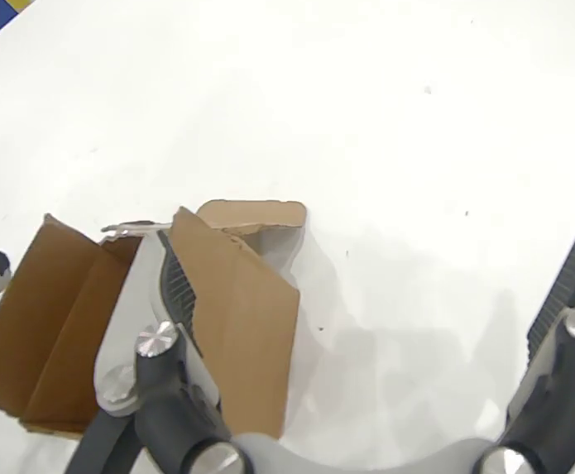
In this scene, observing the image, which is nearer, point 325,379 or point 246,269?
point 246,269

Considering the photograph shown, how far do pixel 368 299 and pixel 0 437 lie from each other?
24.9 centimetres

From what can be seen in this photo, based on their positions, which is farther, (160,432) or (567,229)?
(567,229)

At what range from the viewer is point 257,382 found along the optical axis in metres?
0.195

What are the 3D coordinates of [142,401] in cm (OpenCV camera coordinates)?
(-2.7, 3.1, 8.3)

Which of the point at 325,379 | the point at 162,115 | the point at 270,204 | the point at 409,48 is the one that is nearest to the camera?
the point at 325,379

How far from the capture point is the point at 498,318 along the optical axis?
0.203m

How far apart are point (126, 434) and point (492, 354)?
18.1 centimetres

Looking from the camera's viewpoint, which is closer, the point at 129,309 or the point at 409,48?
the point at 129,309

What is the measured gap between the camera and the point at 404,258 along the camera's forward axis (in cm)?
23.3

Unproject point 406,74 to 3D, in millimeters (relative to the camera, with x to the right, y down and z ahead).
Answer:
(94, -127, 288)

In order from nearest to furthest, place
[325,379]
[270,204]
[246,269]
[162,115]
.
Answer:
[246,269] < [325,379] < [270,204] < [162,115]

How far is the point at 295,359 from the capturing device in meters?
0.232

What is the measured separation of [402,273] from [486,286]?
0.048 m

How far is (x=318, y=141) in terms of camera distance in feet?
0.943

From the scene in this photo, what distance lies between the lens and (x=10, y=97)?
1.396 feet

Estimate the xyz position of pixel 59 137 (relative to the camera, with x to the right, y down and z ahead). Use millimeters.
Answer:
(-201, -90, 374)

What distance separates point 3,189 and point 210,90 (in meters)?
0.200

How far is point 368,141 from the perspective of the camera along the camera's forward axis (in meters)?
0.274

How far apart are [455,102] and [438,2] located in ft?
0.379

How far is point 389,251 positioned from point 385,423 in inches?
3.73

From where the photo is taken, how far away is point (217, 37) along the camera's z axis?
0.373 meters

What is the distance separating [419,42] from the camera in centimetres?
29.7
